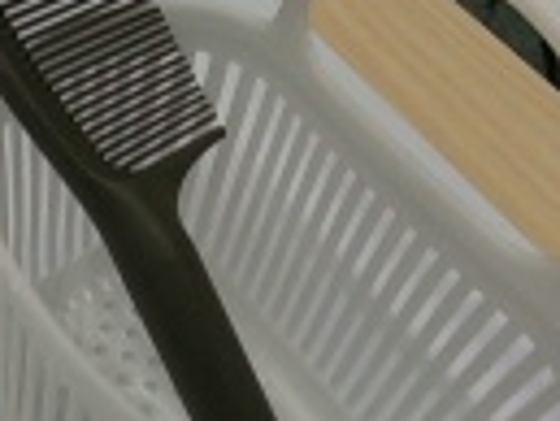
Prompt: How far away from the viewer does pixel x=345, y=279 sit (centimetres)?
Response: 24.5 centimetres

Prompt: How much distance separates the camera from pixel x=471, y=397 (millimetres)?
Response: 227 millimetres

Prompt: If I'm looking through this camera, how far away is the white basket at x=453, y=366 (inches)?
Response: 9.0 inches

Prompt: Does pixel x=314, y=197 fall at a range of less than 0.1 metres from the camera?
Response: no

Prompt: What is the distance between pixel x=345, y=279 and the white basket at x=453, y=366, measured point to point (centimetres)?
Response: 3.4 centimetres

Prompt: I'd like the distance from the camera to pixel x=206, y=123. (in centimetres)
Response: 23.1 centimetres

